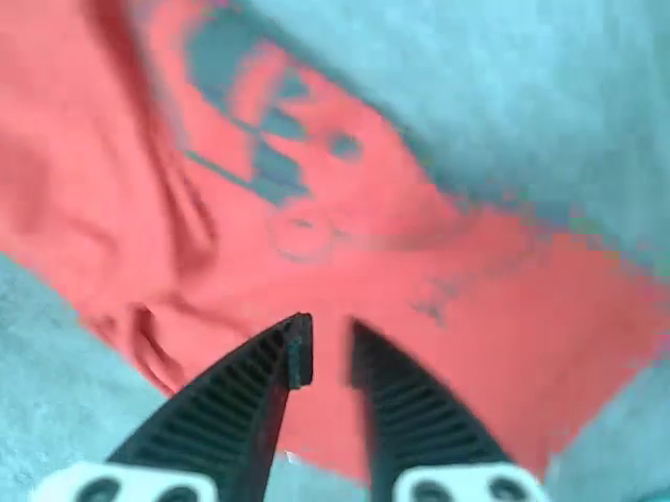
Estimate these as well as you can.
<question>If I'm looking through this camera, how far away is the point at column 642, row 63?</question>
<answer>6 inches</answer>
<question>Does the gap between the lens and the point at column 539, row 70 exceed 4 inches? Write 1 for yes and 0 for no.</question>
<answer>1</answer>
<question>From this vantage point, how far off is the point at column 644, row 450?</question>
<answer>9 inches</answer>
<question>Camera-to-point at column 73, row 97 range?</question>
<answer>6 inches</answer>
